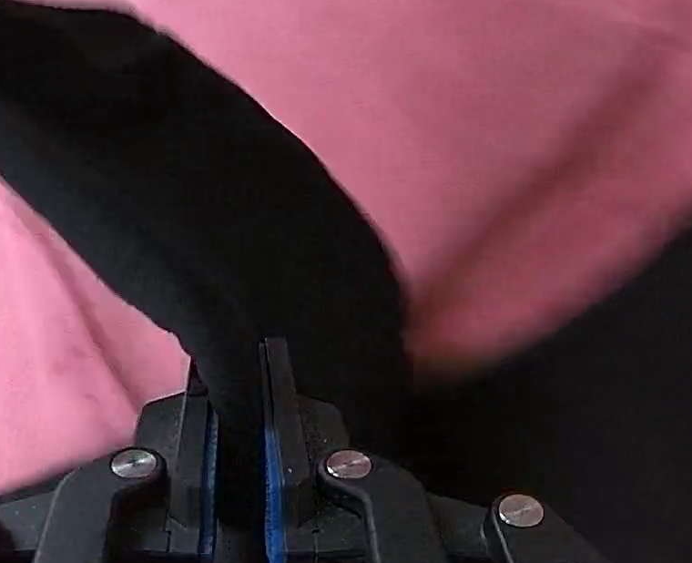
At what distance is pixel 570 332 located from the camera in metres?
0.201

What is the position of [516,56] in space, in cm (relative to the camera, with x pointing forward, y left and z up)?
(26.0, -9.1, 10.9)

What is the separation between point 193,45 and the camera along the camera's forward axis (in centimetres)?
35.6

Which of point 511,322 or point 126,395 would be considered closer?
point 511,322

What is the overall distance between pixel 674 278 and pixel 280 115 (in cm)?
21.6

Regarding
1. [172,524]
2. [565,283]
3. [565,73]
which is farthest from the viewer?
[565,73]

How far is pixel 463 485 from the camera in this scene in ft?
0.630

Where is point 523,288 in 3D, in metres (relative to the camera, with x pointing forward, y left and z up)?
(0.215, -0.071, -0.004)

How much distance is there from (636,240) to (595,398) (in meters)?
0.066

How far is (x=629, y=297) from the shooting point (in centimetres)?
19.8

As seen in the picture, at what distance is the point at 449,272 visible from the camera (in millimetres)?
229

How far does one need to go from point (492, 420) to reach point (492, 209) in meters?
0.088

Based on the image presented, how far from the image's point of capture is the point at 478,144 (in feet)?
0.816

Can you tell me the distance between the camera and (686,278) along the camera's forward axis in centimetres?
19.0

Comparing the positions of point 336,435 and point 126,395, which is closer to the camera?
point 336,435

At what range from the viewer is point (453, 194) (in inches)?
9.54

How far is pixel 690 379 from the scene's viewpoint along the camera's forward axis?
0.175m

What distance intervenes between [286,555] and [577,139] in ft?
0.728

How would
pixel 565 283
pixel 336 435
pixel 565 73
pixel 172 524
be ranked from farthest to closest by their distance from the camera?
pixel 565 73 > pixel 565 283 > pixel 336 435 > pixel 172 524

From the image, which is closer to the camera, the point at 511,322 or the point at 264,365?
the point at 264,365

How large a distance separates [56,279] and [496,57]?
0.279 m

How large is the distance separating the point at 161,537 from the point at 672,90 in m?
0.271

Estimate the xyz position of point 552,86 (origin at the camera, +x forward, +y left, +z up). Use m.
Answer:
(0.248, -0.104, 0.089)
